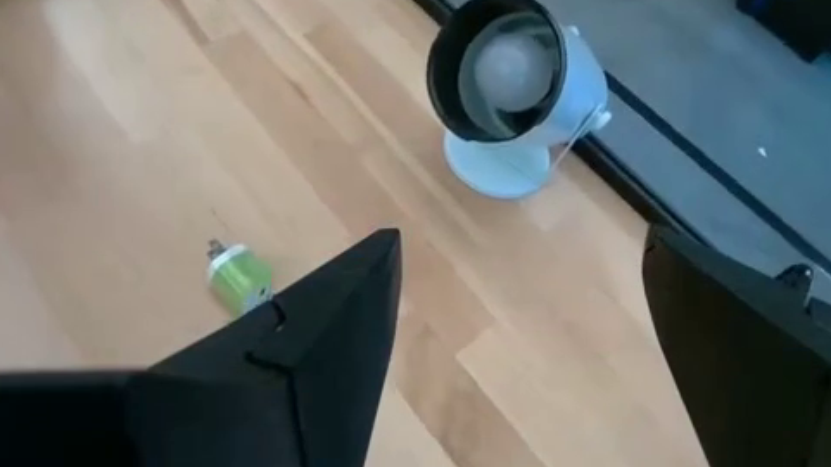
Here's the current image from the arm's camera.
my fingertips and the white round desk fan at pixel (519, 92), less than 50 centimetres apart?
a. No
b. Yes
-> b
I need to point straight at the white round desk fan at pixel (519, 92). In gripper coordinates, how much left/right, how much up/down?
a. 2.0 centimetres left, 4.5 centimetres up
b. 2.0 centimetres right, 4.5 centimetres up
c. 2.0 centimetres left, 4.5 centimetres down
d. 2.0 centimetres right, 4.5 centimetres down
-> d
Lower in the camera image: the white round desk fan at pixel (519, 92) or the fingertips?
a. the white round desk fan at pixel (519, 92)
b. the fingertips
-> b
